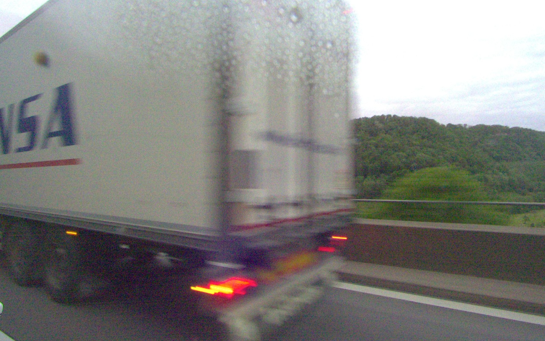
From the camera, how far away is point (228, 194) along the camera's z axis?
2.34m

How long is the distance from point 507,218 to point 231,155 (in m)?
19.8

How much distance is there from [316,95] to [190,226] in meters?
1.39

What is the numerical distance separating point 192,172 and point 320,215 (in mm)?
1108

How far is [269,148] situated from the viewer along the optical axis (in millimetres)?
2151

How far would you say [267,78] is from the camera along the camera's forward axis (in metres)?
2.18

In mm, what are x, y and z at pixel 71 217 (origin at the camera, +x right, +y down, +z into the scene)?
(-2441, 542, 3746)

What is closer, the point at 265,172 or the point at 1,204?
the point at 265,172

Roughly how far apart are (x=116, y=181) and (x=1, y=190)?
11.6ft

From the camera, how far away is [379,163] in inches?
147

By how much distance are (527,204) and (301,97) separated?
4421 millimetres

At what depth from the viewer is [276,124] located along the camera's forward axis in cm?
215

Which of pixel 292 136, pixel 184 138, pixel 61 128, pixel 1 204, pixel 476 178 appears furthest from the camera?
pixel 476 178

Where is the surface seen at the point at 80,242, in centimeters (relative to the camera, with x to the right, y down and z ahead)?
(-230, 83, 369)

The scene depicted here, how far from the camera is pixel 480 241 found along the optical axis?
4.60 metres

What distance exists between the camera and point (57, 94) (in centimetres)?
399

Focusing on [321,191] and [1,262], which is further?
[1,262]

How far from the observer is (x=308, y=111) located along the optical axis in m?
1.97

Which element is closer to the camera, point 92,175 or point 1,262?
point 92,175

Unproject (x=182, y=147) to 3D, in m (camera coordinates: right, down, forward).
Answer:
(-0.77, -0.18, 2.64)

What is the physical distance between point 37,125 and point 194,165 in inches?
126

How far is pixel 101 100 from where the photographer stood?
11.2 ft

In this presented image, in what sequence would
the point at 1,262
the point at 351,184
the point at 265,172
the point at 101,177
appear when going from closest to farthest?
the point at 265,172
the point at 351,184
the point at 101,177
the point at 1,262
